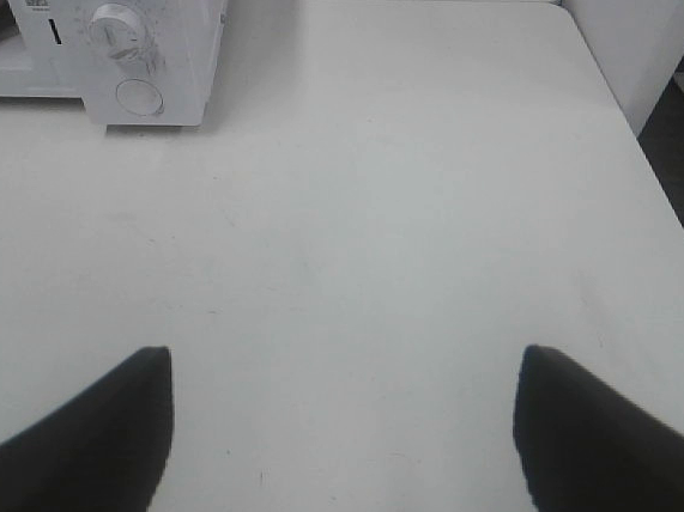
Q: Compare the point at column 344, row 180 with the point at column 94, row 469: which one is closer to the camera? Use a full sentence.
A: Looking at the point at column 344, row 180 and the point at column 94, row 469, the camera sits closer to the point at column 94, row 469.
